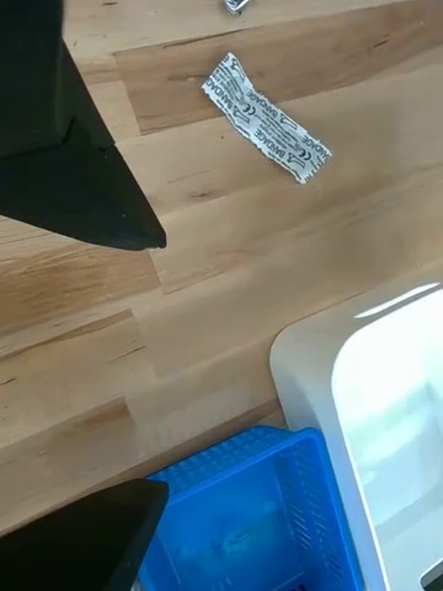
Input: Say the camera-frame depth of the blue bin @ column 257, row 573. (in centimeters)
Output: 25.7 cm
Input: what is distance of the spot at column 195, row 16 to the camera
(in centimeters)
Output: 24.1 cm
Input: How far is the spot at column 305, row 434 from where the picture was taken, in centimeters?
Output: 20.6 cm
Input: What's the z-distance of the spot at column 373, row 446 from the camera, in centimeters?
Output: 29.0 cm
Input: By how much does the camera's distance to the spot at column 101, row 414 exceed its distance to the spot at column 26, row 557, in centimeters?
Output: 15.3 cm
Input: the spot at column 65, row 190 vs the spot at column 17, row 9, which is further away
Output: The spot at column 65, row 190
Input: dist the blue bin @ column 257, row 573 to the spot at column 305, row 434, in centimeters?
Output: 13.1 cm
